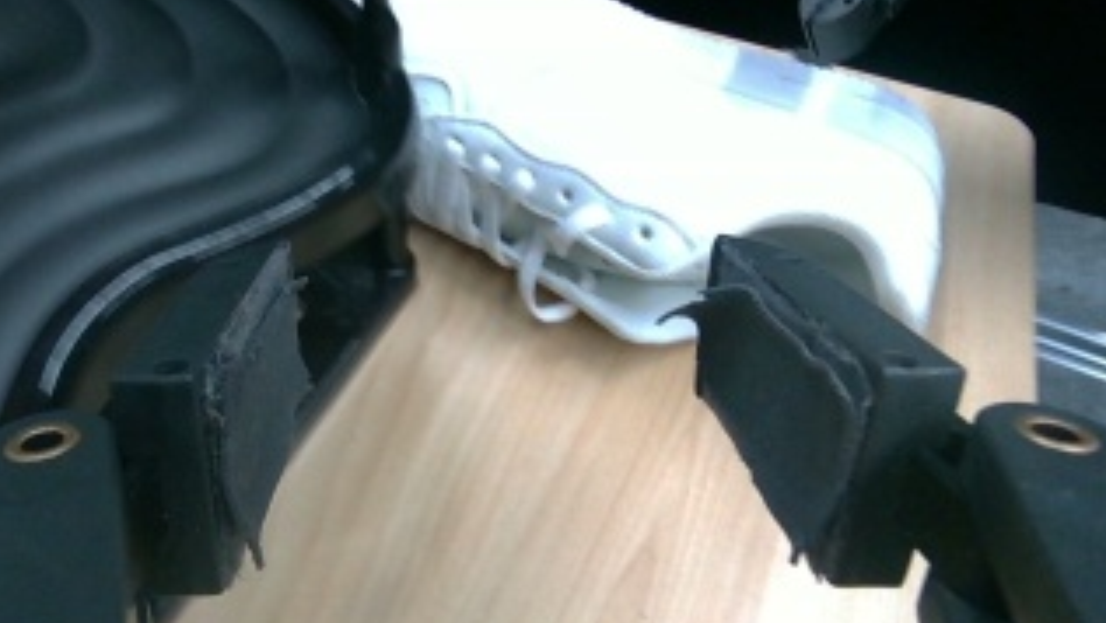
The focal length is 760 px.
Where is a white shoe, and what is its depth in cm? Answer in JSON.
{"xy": [631, 138], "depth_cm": 26.3}
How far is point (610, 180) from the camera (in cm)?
26.0
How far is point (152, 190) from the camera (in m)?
0.212
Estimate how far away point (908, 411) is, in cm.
7.4
